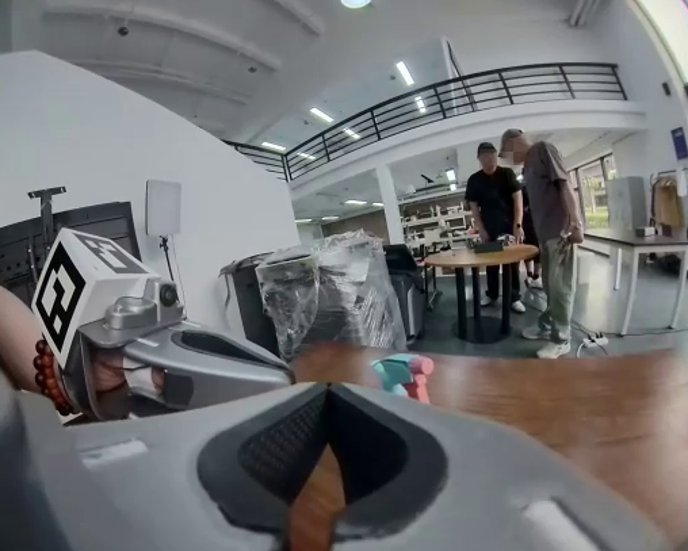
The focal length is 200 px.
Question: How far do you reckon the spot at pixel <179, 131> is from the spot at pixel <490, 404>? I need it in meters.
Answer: Approximately 2.690 meters

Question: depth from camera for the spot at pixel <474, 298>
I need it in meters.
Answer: Approximately 1.883 meters

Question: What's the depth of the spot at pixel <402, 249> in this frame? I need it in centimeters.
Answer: Approximately 165.3 centimeters

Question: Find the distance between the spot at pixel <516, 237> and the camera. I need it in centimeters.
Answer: Approximately 160.0 centimeters

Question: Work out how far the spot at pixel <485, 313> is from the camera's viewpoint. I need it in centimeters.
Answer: Approximately 194.1 centimeters

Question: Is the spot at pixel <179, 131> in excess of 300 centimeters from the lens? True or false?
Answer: False

